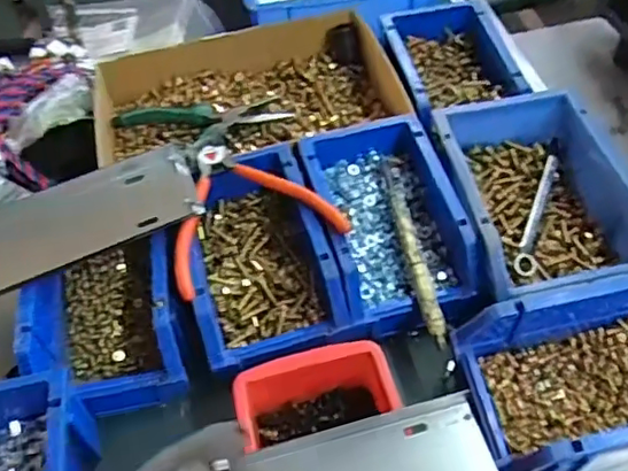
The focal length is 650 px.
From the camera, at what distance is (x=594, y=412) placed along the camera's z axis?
16.14 inches

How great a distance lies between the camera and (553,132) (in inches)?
21.48

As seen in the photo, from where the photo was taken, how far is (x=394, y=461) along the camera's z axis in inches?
14.89

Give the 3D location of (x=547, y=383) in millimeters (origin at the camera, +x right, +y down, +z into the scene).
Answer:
(156, 99, 432)

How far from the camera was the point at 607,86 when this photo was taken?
699mm

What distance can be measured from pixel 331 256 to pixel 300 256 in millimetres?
58

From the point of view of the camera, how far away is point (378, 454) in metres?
0.382

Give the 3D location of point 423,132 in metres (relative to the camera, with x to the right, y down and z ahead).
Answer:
(0.087, -0.082, 0.517)

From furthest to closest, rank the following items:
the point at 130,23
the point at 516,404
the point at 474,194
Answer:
the point at 130,23, the point at 474,194, the point at 516,404

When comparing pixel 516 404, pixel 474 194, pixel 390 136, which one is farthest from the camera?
pixel 390 136

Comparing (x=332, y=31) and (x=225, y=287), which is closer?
(x=225, y=287)

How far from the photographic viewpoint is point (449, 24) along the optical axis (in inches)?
25.22

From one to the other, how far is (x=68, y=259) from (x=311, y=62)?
33.0 cm

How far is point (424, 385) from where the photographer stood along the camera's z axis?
0.468 meters

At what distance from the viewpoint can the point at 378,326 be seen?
47.6 centimetres

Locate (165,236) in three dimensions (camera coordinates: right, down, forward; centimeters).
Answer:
(-10.4, 0.0, 46.4)

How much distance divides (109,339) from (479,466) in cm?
27.7

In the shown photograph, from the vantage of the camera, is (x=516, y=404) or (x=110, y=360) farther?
(x=110, y=360)

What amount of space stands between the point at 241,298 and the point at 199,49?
0.288 metres

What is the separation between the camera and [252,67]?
665 millimetres

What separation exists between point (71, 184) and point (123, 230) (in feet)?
0.241

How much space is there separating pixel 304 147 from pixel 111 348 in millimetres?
213

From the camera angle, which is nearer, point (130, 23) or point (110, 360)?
point (110, 360)
